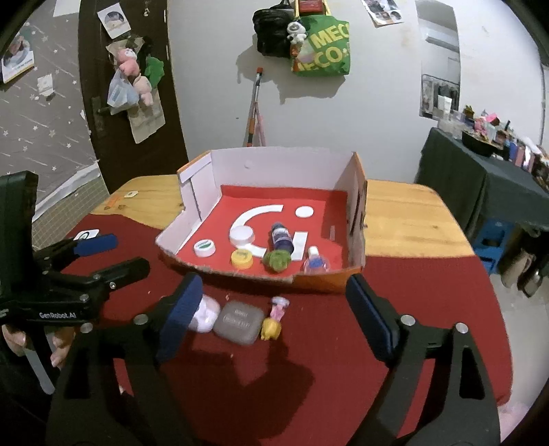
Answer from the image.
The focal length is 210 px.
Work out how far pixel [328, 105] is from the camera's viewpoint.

114.0 centimetres

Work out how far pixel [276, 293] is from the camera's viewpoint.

25.3 centimetres

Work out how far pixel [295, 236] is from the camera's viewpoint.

33.1 centimetres

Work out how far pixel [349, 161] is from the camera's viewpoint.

34.1 centimetres

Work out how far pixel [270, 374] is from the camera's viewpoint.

16.9 centimetres

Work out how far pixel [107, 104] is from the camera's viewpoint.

82.9 centimetres

